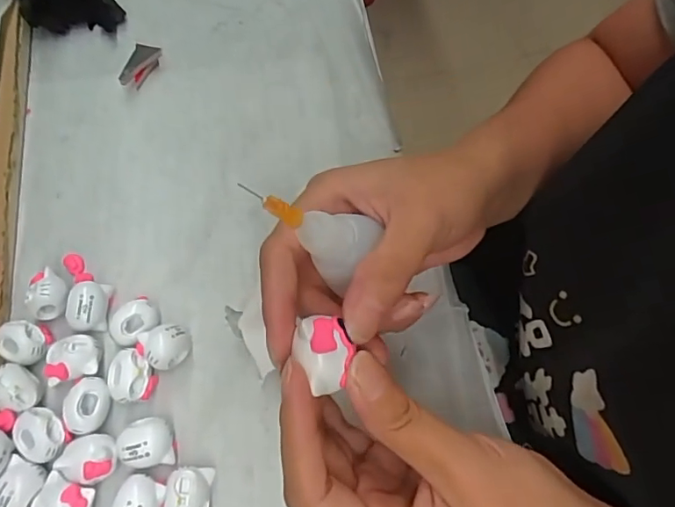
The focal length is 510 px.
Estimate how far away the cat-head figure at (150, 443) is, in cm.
23.8
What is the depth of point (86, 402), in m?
0.237
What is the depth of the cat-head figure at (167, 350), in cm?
25.6
